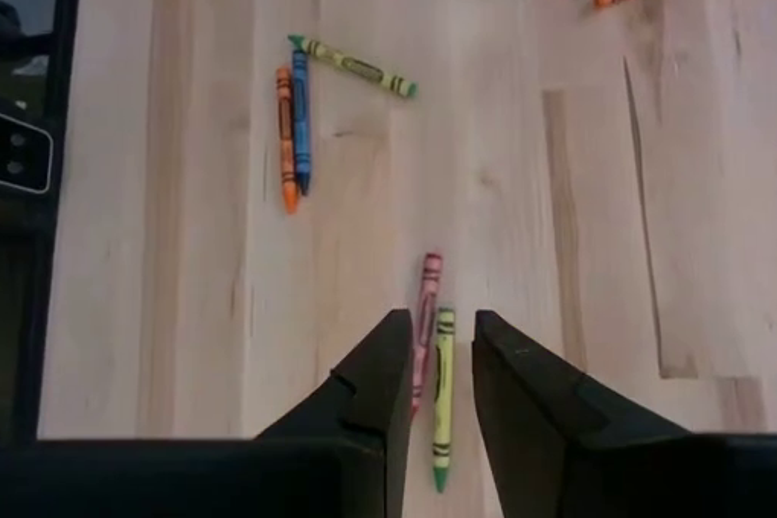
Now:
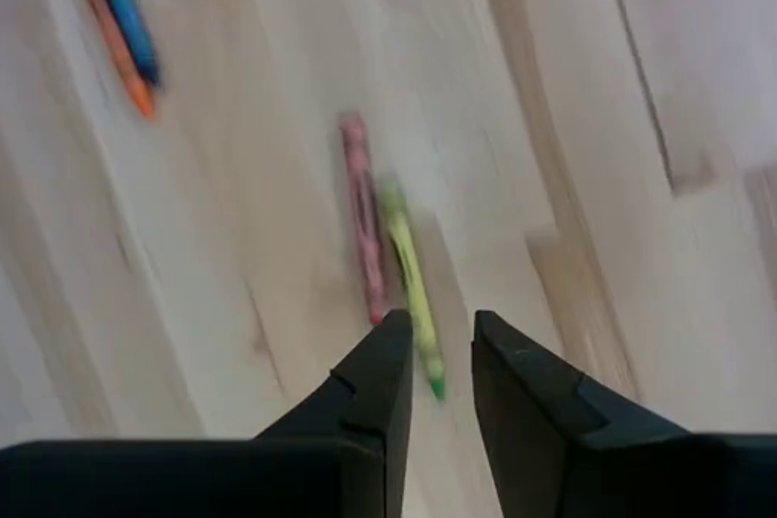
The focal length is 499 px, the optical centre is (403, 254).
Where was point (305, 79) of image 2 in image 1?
[408, 218]
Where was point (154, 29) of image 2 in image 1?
[315, 156]
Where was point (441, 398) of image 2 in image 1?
[440, 489]
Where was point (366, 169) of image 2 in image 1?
[434, 293]
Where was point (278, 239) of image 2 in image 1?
[352, 325]
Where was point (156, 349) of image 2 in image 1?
[229, 382]
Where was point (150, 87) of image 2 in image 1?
[298, 191]
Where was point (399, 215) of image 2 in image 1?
[448, 335]
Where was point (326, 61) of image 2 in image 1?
[427, 210]
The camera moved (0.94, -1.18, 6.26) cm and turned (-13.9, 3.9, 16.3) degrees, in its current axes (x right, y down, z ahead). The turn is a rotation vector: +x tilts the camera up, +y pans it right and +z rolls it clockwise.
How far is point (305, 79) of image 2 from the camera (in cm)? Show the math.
Match in image 1: (408, 218)
Lens distortion: small
Without the rotation = (408, 218) rotated by (13.9, -3.9, -16.3) degrees = (345, 98)
Parallax in x = 345 - 305 = 40 px
Pixels from centre = 345 - 403 = -58 px
Depth = (focal length * move right - pixels from centre * move ahead) / parallax = (499 * 0.94 - (-58) * 6.26) / 40 = (469.06 - (-363.08)) / 40 = 832.14 / 40 = 20.8 cm
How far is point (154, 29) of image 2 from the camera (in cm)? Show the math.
Match in image 1: (315, 156)
Lens distortion: small
Without the rotation = (315, 156) rotated by (13.9, -3.9, -16.3) degrees = (227, 58)
Parallax in x = 227 - 154 = 73 px
Pixels from centre = 227 - 403 = -176 px
Depth = (focal length * move right - pixels from centre * move ahead) / parallax = (499 * 0.94 - (-176) * 6.26) / 73 = (469.06 - (-1101.76)) / 73 = 1570.82 / 73 = 21.5 cm
